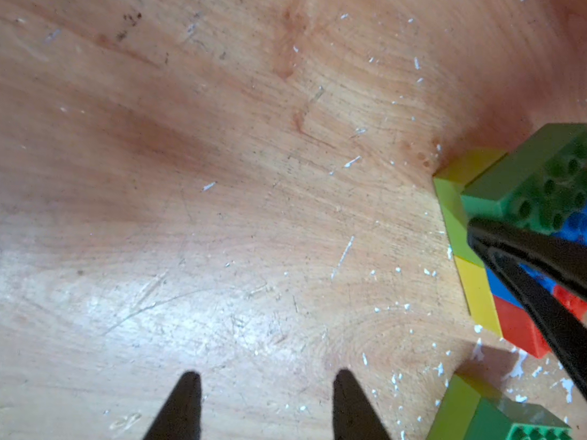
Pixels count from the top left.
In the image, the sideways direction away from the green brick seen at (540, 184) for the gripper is left.
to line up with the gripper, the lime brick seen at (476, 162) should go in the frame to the left.
